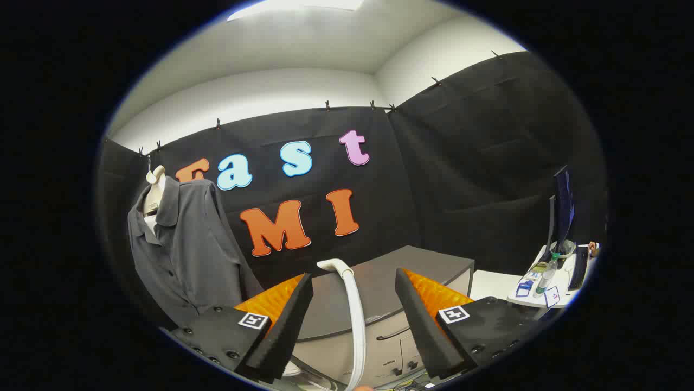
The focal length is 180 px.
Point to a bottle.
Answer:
[545,278]

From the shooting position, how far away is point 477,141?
0.809 m

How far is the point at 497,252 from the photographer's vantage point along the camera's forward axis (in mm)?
779

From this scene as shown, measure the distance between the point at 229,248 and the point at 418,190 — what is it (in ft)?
4.158

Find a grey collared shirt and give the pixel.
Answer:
[187,244]

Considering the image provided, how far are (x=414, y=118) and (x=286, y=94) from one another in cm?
115.1

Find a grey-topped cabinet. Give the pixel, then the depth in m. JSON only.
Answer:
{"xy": [434, 266], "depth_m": 0.426}

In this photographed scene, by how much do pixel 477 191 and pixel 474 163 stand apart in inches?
7.82

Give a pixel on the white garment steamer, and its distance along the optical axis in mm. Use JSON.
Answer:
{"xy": [356, 320], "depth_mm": 266}

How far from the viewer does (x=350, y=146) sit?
4.047 feet

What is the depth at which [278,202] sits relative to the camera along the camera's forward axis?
3.305 feet

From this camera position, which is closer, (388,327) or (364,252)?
(388,327)

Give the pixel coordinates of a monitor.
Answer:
(563, 208)

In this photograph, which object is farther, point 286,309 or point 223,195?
point 223,195

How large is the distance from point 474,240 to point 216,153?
1.818 metres

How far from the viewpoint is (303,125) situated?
1121 mm

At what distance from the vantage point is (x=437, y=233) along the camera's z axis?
46.14 inches

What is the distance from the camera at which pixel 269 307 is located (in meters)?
0.083

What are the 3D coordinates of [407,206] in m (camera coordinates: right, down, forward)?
(0.428, 0.035, 1.316)

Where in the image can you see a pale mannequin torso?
[155, 190]

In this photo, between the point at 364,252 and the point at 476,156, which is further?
the point at 364,252

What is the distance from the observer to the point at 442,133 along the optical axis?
3.337 feet

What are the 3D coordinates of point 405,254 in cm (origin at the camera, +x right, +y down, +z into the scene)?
(19.3, 21.1, 58.7)
